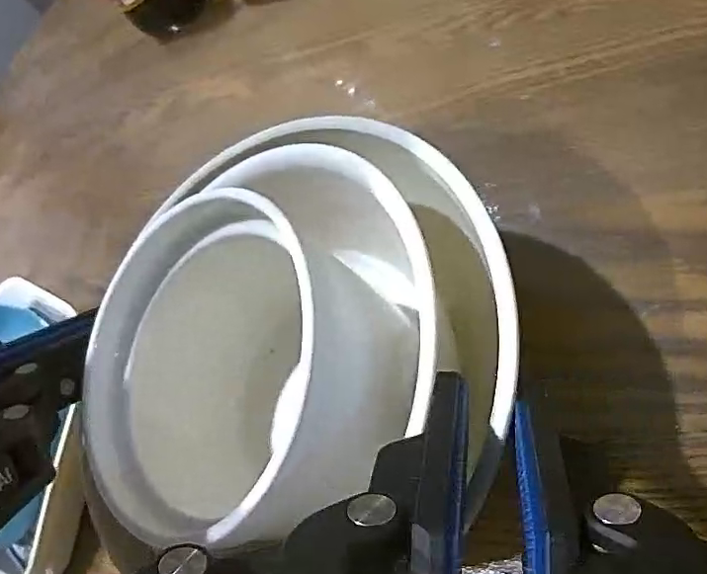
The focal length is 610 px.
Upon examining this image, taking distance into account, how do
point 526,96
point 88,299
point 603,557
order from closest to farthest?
point 603,557 → point 526,96 → point 88,299

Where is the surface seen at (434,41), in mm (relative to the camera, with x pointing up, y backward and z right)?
(106, -246, 32)

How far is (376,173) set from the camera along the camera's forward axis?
0.141 m

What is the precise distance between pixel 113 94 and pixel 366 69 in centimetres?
23.5

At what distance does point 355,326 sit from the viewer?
4.92 inches

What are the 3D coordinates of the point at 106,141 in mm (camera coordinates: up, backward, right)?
(91, -376, -168)

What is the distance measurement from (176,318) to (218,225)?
0.105 feet

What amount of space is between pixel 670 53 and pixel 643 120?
3.1cm

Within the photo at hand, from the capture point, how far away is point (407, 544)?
3.15 inches

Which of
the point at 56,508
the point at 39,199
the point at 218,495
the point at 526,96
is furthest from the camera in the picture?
the point at 39,199

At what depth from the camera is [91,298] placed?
1.023 feet

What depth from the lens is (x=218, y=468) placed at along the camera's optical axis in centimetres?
16.7

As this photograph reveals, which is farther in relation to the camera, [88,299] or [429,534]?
[88,299]

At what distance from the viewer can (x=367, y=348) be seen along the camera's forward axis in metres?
0.125

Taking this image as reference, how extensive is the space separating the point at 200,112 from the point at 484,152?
18.2cm

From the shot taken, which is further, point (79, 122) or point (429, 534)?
point (79, 122)

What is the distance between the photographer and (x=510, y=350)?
0.114 meters

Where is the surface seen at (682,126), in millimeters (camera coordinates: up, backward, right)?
(51, -171, 105)

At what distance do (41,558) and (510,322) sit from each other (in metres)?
0.237

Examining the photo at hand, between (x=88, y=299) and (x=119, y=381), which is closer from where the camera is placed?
(x=119, y=381)

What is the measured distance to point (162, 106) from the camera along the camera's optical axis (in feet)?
1.153

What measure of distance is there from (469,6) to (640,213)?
13.2 cm

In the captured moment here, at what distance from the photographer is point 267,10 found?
0.334 m
